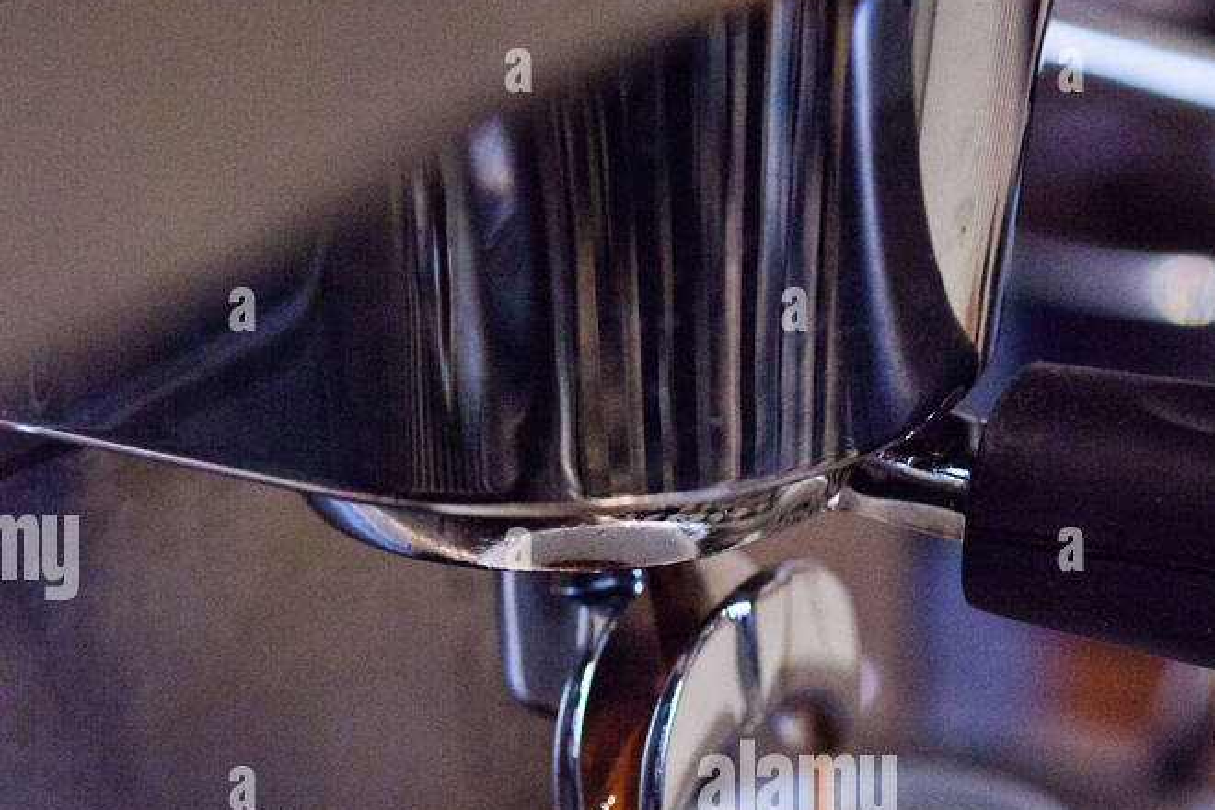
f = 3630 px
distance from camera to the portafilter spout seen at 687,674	16.0 in
